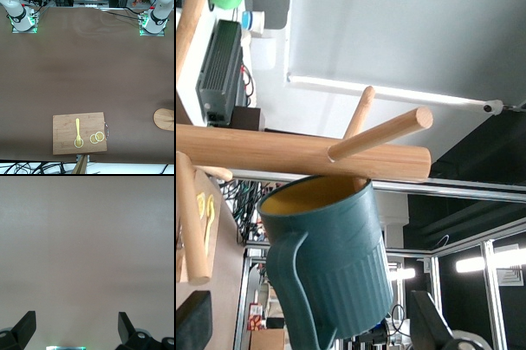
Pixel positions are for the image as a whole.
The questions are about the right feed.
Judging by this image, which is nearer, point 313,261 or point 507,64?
point 313,261

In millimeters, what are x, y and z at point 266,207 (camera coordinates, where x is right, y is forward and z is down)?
(-61, 241, 24)

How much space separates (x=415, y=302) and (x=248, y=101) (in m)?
1.067

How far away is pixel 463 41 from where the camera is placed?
2.816m

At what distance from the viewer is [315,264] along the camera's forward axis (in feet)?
0.688

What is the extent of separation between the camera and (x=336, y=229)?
0.206 meters

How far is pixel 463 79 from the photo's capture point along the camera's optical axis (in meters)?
3.268

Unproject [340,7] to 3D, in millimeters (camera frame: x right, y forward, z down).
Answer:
(-83, 2484, -1256)

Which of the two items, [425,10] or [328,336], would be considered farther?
[425,10]

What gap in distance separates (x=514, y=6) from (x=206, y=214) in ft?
8.772

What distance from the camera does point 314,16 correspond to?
2.567m

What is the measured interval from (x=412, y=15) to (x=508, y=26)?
0.787 m

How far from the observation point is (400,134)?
172mm

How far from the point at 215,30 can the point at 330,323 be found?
790 mm

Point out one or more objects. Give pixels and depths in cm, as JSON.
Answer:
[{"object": "cup", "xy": [335, 253], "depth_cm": 20.9}]

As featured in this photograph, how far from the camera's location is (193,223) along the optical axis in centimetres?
17.4

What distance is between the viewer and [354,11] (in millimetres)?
2525

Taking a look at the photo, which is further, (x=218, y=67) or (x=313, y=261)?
(x=218, y=67)
